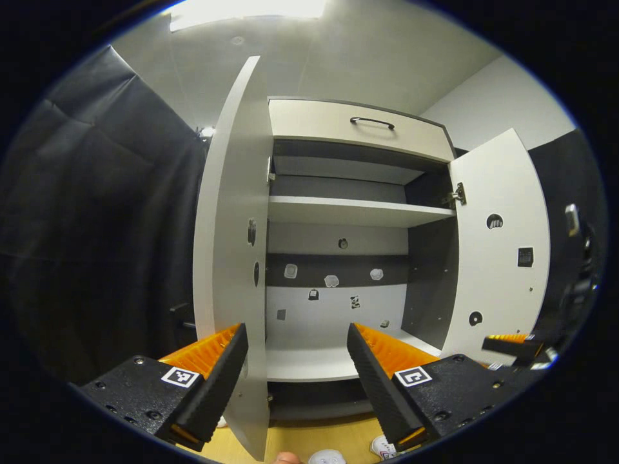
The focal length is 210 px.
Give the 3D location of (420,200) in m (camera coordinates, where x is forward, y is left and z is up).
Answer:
(0.604, -0.366, 0.120)

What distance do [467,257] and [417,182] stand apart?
34.0cm

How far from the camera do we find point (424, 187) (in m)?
0.576

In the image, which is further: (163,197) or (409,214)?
(163,197)

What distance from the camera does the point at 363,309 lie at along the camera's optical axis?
0.636m

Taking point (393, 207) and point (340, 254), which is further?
point (340, 254)

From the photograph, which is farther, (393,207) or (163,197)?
(163,197)

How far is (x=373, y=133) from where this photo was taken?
426 mm

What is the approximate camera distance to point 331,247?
2.131 feet

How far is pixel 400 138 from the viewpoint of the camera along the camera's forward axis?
0.431 m

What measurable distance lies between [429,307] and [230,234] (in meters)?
0.610

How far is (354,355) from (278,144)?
0.474m

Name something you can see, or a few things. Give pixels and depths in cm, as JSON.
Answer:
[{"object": "cabinet", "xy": [349, 212], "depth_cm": 48.8}]

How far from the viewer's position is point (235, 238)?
0.537 ft

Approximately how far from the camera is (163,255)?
608 millimetres

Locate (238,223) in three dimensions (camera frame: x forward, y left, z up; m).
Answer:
(0.176, 0.063, 0.008)

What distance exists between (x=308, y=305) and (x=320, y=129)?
57.0 cm

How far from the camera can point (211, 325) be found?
10.8cm
